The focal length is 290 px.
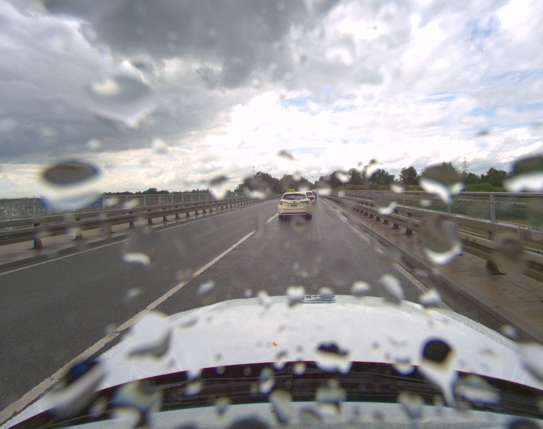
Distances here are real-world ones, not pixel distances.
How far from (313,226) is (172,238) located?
17.2 feet

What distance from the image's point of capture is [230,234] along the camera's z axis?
1044 centimetres

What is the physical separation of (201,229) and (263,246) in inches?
200

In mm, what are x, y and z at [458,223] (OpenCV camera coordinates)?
(3616, 179, 5192)

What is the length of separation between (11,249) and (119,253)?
2.97 metres

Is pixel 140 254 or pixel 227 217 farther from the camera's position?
pixel 227 217

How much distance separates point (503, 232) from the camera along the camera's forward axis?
392 centimetres

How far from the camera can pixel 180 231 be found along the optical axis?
456 inches

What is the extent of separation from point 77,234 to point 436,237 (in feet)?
33.8

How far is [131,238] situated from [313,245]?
620cm

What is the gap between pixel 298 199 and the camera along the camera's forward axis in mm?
14274

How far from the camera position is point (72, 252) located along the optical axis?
8189mm

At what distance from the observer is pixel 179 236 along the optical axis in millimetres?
10345

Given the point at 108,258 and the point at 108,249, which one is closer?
the point at 108,258

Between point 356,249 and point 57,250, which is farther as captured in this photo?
point 57,250

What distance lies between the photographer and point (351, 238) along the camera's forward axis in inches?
339

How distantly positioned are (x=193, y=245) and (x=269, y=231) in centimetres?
314

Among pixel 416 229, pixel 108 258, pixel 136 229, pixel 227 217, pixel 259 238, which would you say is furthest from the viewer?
pixel 227 217

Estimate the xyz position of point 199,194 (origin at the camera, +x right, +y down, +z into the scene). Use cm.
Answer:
(-653, -191, 2818)

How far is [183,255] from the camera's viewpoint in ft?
23.8

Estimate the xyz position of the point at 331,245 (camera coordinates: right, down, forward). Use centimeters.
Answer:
(165, 81, 773)

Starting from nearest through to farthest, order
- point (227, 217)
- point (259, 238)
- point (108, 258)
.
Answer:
1. point (108, 258)
2. point (259, 238)
3. point (227, 217)

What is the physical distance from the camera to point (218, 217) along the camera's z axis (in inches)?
718
